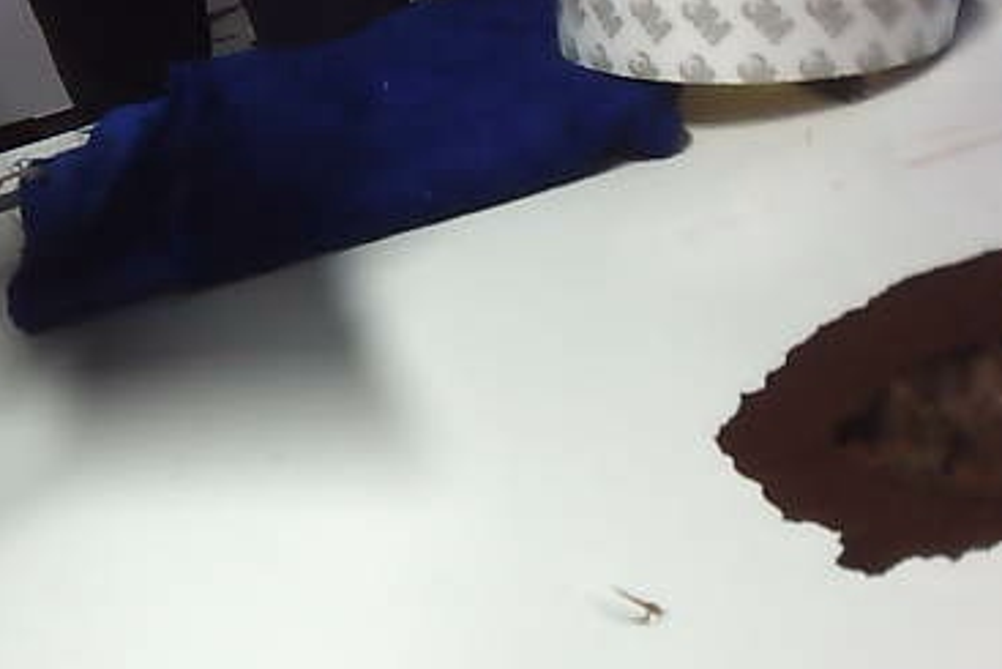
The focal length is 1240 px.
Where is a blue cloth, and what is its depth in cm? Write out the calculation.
Position in the image: (274, 159)
Endpoints: (26, 222), (584, 71)
Size in the image = √((584 − 26)² + (222 − 71)²) = 578 px
True size ≈ 19.5 cm
Depth = focal length × true size / size in the image = 1240 × 19.5 / 578 = 41.8 cm
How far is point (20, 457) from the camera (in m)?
0.31
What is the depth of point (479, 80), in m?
0.39
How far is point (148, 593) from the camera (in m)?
0.25
